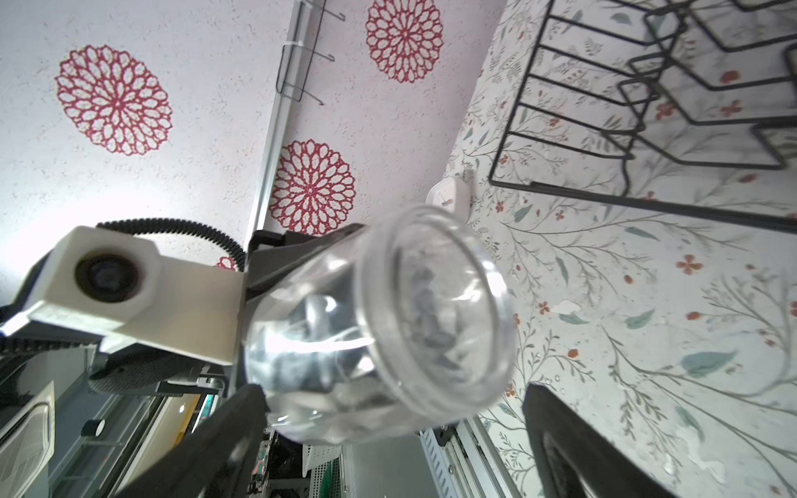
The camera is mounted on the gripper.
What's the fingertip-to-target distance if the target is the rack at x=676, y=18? 0.399 meters in a straight line.
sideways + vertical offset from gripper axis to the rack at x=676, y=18 Go 0.263 meters to the right and 0.148 meters up.
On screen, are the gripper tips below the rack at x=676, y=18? Yes.
